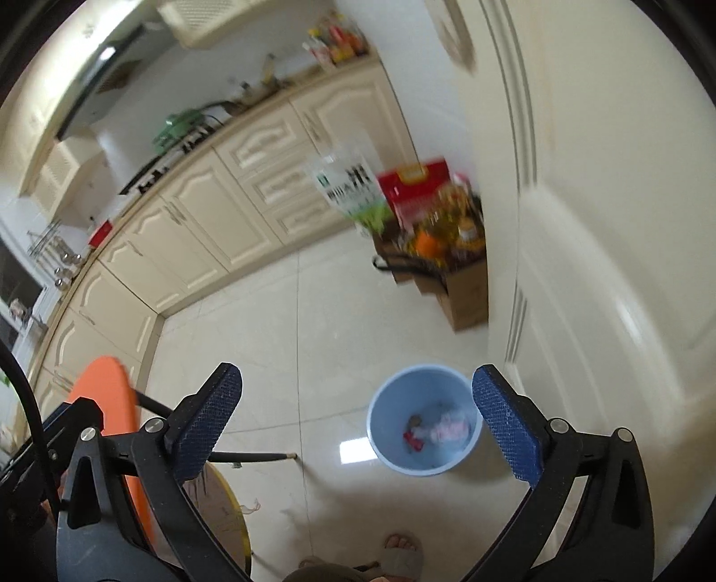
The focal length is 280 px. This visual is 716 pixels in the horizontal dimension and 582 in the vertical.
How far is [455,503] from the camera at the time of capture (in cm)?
50.5

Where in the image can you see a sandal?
(403, 555)

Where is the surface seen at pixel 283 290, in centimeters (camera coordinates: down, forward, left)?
(1.1, 129.5, 34.2)

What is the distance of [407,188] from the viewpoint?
0.825 m

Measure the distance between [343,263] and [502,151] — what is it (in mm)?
1051

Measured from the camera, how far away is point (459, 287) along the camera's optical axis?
678 millimetres

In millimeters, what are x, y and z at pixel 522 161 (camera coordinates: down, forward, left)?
(-111, 190, -147)

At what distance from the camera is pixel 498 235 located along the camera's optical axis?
32.5cm

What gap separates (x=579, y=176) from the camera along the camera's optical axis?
127mm

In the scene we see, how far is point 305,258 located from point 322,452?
92.6cm

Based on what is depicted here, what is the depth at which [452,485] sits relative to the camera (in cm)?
54.6

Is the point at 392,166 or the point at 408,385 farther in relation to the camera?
the point at 392,166

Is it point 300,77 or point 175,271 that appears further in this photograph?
point 175,271

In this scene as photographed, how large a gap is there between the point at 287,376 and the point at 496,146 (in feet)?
3.174

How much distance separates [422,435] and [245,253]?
3.999 feet

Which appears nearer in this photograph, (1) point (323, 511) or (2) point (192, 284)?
(1) point (323, 511)

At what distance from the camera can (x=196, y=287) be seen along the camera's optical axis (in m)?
1.499

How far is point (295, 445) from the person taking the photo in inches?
30.85
